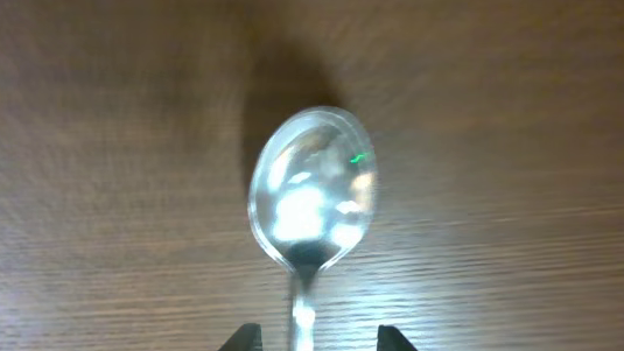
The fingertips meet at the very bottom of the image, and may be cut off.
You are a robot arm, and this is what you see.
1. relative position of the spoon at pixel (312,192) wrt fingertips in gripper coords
Left 0.0 inches; up 0.8 inches; forward 1.9 inches.
